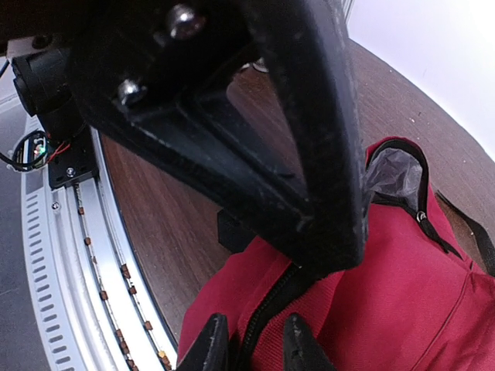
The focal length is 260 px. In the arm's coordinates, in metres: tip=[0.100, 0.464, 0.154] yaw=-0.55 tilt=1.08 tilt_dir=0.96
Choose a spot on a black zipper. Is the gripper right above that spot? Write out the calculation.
Black zipper: at (271, 309)
Where the gripper would land: (255, 324)
Offset right in the picture ≈ 0.005 m
Offset up in the picture ≈ 0.005 m
Picture right, in the arm's axes = (cos(yaw), sin(yaw)) = (cos(-0.55), sin(-0.55)) = (0.853, -0.523)
Picture up, in the arm's axes = (-sin(yaw), cos(yaw)) = (0.523, 0.853)
Move = offset right * picture right + offset up * picture up = 0.005 * (0.853, -0.523) + 0.005 * (0.523, 0.853) = (0.007, 0.002) m
New position = tip + move = (0.100, 0.464) + (0.007, 0.002) = (0.107, 0.466) m
Distance to move = sqrt(0.007^2 + 0.002^2) = 0.007 m
Lined up (within 0.02 m)? 0.007 < 0.02, so yes
